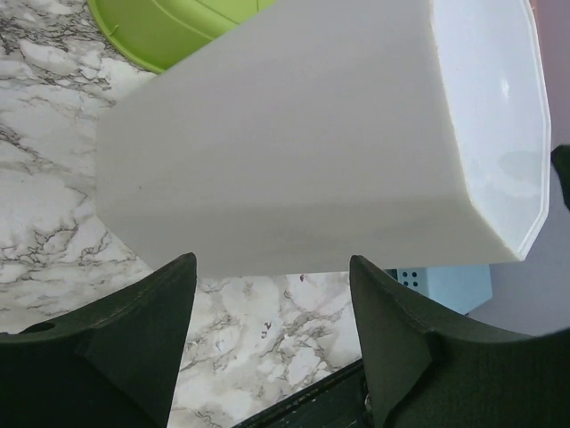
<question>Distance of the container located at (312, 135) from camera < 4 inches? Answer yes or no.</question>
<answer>No</answer>
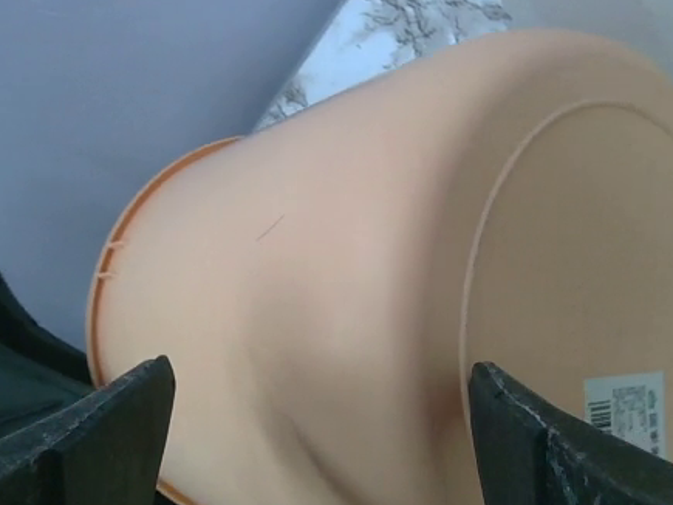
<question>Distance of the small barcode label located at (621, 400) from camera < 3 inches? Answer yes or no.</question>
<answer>No</answer>
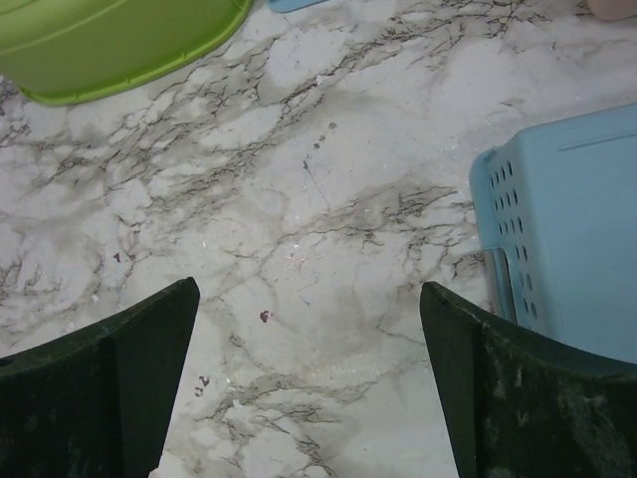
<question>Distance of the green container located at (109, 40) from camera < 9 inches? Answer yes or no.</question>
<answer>No</answer>
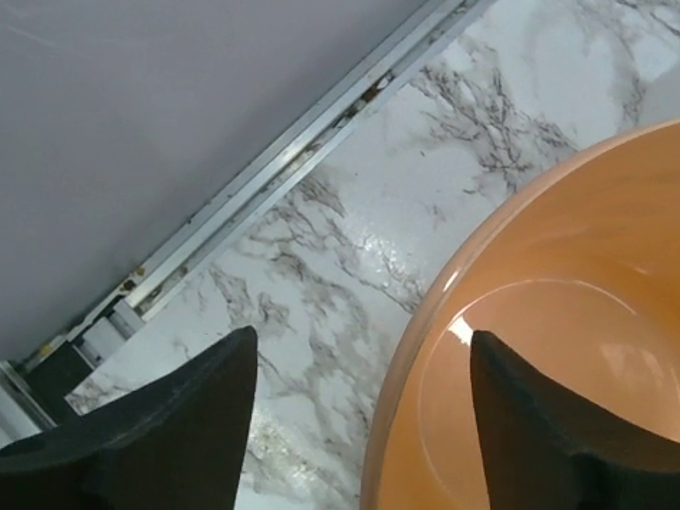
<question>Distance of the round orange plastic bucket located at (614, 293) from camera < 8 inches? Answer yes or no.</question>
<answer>No</answer>
